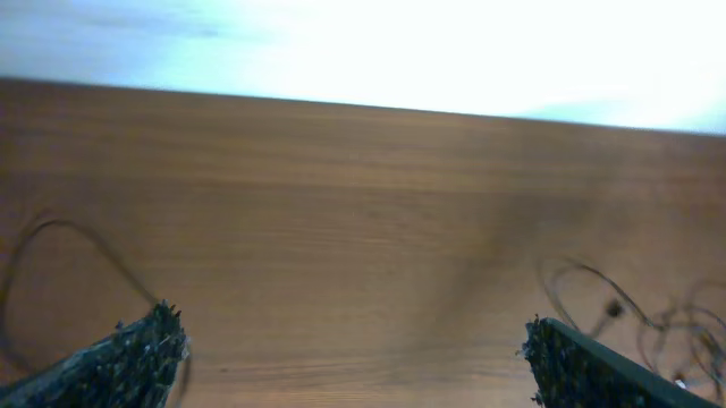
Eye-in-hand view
| the spot at pixel (294,56) distance to camera (centimetres) | 51.4 |
| viewer distance to the spot at pixel (448,224) (centimetres) | 56.0 |
| the spot at pixel (93,252) depth from viewpoint (centimetres) | 47.3 |
| the spot at pixel (278,243) range from camera (centimetres) | 51.2 |
| est. distance the spot at pixel (93,252) to the spot at pixel (294,56) (centimetres) | 37.2 |
| camera depth of the spot at pixel (254,229) (centimetres) | 51.4 |
